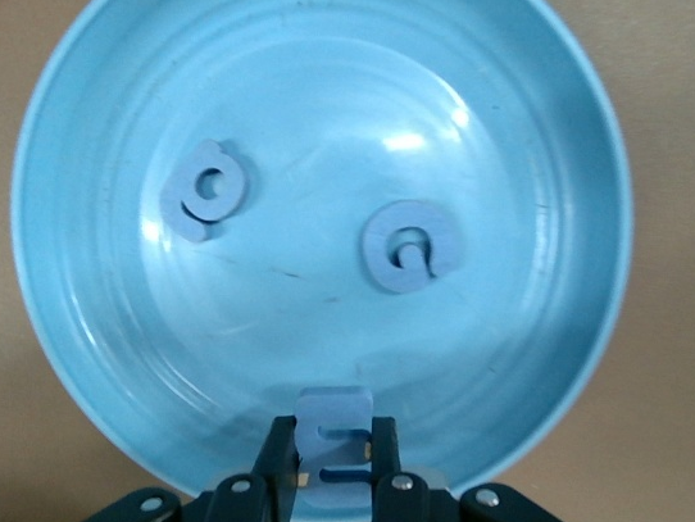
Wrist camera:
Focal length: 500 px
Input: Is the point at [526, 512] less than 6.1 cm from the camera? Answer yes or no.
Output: No
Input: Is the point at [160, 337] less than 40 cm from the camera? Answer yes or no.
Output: Yes
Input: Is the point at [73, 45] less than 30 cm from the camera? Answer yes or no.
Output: Yes
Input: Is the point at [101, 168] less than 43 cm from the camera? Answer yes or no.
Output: Yes
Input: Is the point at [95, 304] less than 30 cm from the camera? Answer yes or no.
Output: Yes
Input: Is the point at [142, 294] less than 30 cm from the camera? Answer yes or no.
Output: Yes
